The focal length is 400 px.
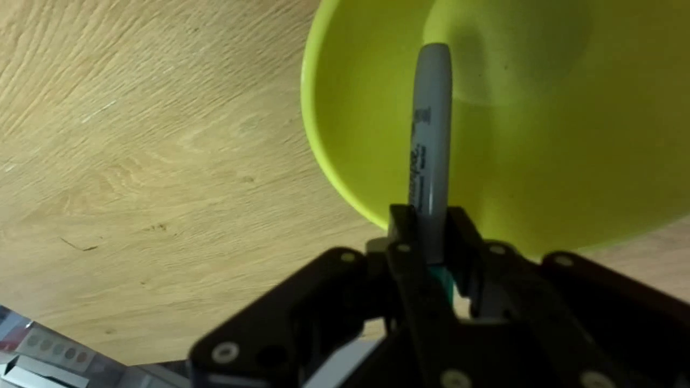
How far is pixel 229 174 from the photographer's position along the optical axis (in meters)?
0.31

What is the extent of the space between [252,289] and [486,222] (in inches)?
11.87

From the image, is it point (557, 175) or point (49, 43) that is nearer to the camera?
point (557, 175)

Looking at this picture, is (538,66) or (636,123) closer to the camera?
(636,123)

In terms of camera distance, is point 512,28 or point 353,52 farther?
point 512,28

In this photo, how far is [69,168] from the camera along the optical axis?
0.33 m

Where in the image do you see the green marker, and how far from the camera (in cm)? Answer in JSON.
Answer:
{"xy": [433, 124], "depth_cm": 15.6}

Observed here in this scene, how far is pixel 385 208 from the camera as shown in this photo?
18.7cm

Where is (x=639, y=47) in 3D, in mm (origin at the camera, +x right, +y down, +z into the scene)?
(129, -66, 176)

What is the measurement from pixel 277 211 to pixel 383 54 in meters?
0.18

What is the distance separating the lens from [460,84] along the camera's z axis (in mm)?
217

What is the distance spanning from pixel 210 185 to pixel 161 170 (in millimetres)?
40

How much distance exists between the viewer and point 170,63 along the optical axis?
0.798ft

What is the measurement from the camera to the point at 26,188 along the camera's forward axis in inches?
14.32

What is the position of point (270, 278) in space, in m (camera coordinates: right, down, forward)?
(-0.079, 0.086, 0.408)

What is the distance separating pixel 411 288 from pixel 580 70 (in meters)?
0.16

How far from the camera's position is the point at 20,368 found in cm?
88.3

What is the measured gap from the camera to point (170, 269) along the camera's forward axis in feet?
1.41
